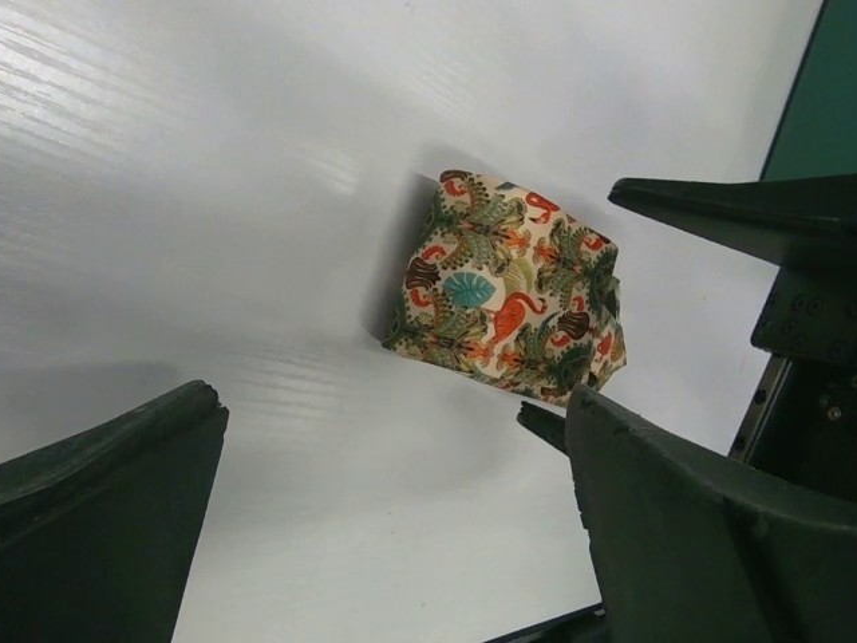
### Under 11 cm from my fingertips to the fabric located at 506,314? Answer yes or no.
yes

